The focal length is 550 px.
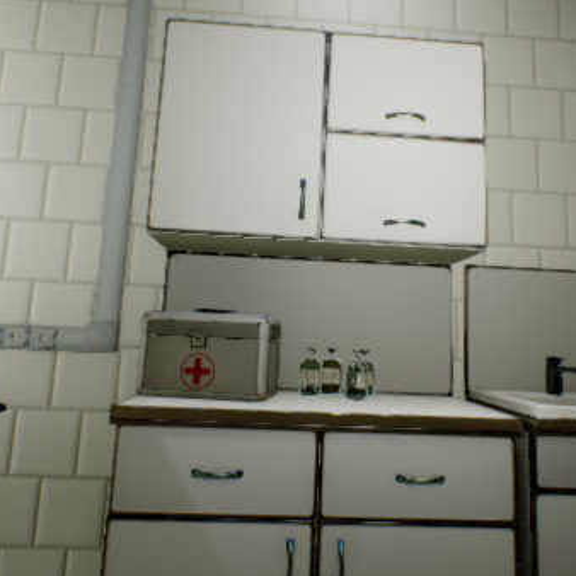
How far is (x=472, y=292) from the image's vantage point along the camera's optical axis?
2.30m

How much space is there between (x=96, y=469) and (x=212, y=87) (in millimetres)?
1523

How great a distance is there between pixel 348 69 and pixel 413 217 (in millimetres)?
604

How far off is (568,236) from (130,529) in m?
2.04

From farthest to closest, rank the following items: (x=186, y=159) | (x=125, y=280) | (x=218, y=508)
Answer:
1. (x=125, y=280)
2. (x=186, y=159)
3. (x=218, y=508)

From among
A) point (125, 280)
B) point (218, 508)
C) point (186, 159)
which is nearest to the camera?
point (218, 508)

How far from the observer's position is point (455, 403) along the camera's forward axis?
202 cm

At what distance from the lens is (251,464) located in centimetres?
167

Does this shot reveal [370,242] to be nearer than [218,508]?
No

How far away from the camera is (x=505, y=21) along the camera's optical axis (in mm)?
2428

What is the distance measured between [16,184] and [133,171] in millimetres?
493

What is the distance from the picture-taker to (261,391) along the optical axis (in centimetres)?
181

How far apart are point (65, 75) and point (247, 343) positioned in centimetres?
148

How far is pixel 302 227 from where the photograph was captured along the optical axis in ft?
6.23

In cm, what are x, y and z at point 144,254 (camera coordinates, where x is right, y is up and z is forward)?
(-59, 15, 229)

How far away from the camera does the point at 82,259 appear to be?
2285 mm

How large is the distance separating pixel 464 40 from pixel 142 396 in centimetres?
207

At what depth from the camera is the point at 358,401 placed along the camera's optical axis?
1956 millimetres

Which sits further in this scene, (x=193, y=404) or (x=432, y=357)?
(x=432, y=357)

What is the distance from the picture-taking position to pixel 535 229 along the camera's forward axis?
2346 millimetres

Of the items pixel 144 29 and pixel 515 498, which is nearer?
pixel 515 498

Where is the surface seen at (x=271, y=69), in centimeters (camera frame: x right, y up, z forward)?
(-6, 81, 194)

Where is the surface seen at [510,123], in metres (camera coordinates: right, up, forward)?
(1.02, 0.75, 2.38)
